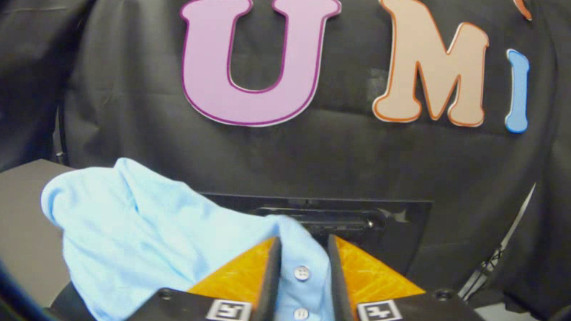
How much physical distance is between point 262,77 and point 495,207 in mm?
742

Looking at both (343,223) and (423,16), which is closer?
(343,223)

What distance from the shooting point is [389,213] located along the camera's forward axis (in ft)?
0.905

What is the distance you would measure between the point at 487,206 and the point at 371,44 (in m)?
0.589

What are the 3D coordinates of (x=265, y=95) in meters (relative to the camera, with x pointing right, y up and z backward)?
(-0.036, 0.126, -0.385)

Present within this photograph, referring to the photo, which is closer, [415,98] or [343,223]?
[343,223]

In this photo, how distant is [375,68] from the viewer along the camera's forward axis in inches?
14.47

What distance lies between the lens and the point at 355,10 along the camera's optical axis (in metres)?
0.333

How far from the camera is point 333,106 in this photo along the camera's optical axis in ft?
1.280

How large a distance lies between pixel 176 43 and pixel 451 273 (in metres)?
1.029

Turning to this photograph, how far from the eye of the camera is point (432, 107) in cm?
38.6

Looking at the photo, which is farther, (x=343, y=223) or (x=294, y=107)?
(x=294, y=107)

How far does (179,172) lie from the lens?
431mm

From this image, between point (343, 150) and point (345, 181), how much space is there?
7.0 cm

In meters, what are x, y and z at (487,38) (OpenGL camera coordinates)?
(0.481, 0.340, -0.335)

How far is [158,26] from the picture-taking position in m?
0.341

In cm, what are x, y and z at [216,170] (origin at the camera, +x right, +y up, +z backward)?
(-13.0, -2.2, -42.8)

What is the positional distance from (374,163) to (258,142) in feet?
0.724

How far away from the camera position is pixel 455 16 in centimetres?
32.3

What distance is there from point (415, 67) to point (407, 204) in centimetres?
29.3

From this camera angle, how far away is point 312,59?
364mm
